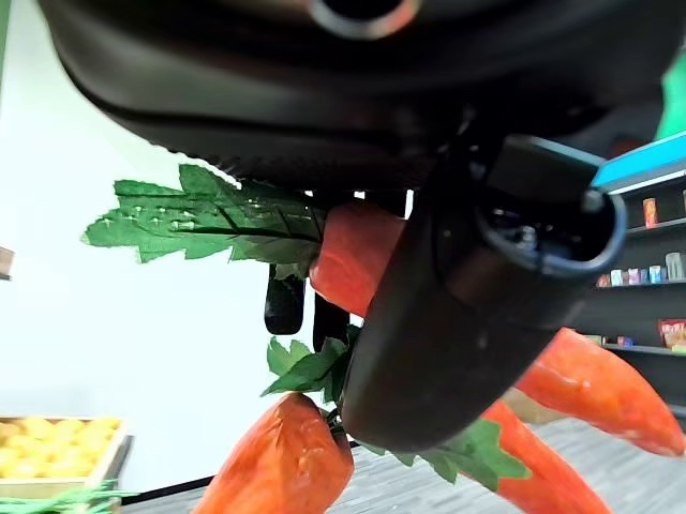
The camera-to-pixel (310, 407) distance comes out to 4 in.
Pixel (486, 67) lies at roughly 2 in from the camera.
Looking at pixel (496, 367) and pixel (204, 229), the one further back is pixel (204, 229).
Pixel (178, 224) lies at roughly 3 in from the camera.
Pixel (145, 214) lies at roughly 3 in from the camera.
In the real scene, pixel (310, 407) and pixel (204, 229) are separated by 2 in, point to point.
